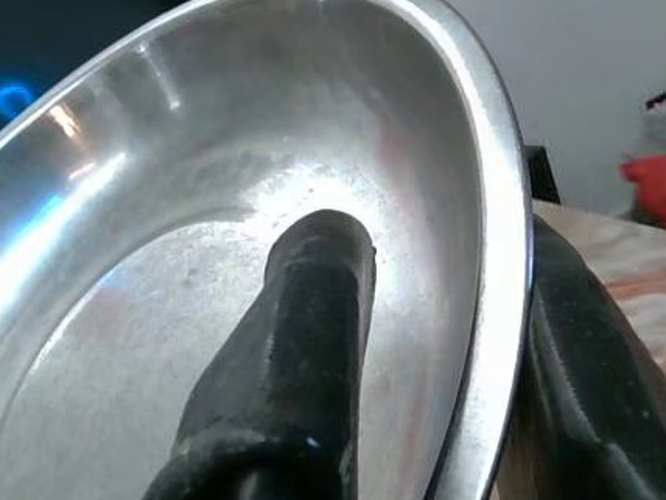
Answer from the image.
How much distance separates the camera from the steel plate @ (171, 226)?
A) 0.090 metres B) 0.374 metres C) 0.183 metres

C

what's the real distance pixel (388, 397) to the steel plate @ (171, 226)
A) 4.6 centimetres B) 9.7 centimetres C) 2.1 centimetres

B

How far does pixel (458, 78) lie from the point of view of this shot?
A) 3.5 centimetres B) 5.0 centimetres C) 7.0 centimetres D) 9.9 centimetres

D

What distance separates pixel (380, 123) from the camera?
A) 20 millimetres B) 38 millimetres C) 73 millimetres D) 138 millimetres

D

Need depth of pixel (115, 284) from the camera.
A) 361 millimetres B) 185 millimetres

B

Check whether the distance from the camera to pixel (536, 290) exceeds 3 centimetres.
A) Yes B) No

A

